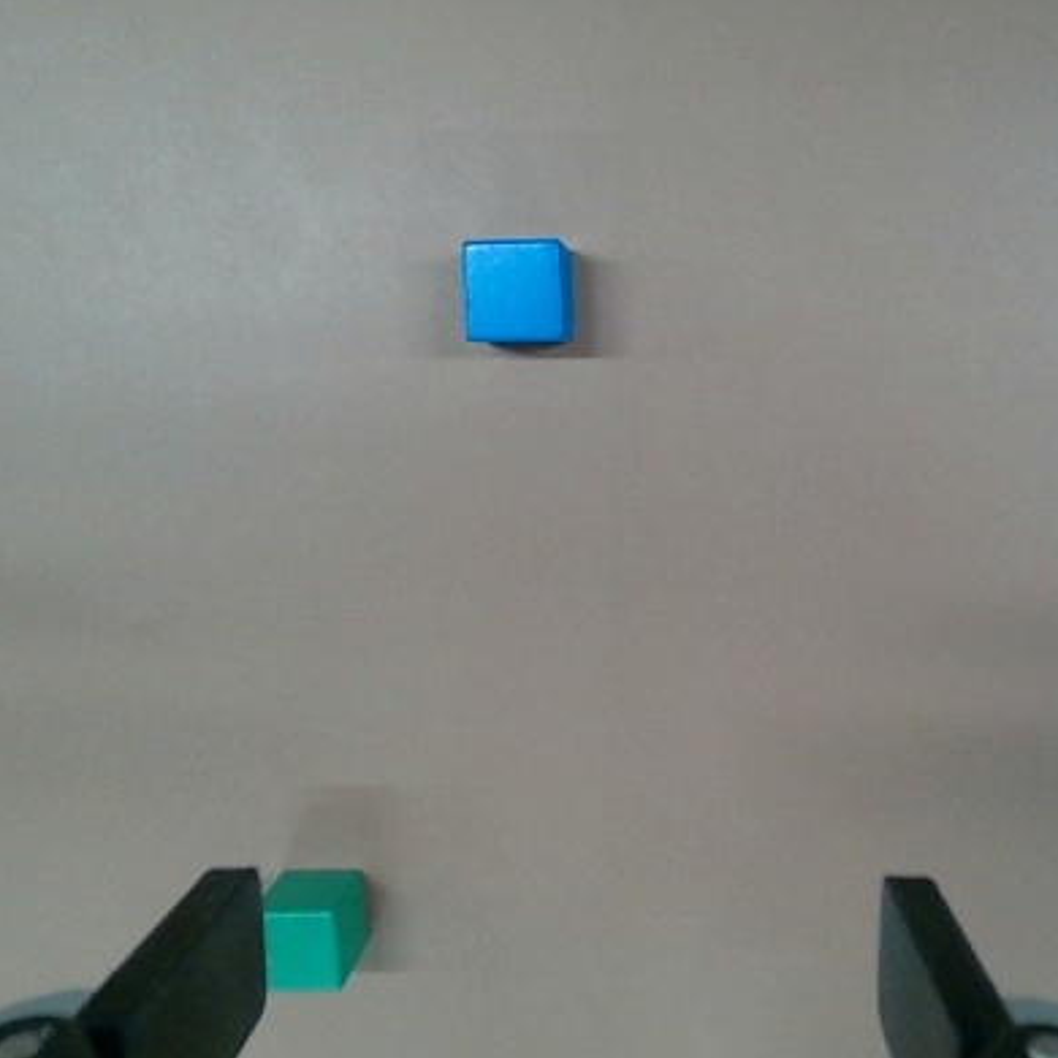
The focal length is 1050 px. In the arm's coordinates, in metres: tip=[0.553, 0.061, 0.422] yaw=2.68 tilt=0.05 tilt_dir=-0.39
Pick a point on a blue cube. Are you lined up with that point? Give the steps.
Blue cube: pixel (519, 294)
Going straight down, the gripper lands at: (666, 534)
Error right in the image ≈ -0.070 m
Error up in the image ≈ 0.128 m
Image right, in the arm's axes = (cos(yaw), sin(yaw)) = (cos(2.68), sin(2.68)) = (-0.895, 0.445)
Image up, in the arm's axes = (-sin(yaw), cos(yaw)) = (-0.445, -0.895)
Move = error right × image right + error up × image up = -0.070 × (-0.895, 0.445) + 0.128 × (-0.445, -0.895) = (0.006, -0.146) m
Goal = tip + move = (0.553, 0.061) + (0.006, -0.146) = (0.559, -0.085) m
Length of the move = √(0.006² + (-0.146)²) = 0.146 m
Lined up (within 0.02 m)? 0.146 ≥ 0.02, so no
